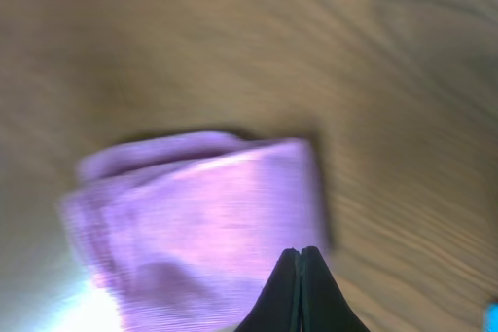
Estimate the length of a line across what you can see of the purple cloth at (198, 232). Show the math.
True size ≈ 17.6 cm
Endpoints: (79, 251), (321, 213)
Size in pixels = √((321 - 79)² + (251 - 213)²) = 245 px
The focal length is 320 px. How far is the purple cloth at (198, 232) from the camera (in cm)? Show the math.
Distance from the camera = focal length × true size / size in pixels = 320 × 17.6 / 245 = 23.0 cm
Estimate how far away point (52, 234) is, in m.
0.22
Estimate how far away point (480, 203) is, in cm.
26.2
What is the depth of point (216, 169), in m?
0.22
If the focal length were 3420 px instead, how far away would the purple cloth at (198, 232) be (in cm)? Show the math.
Distance from the camera = focal length × true size / size in pixels = 3420 × 17.6 / 245 = 245.7 cm
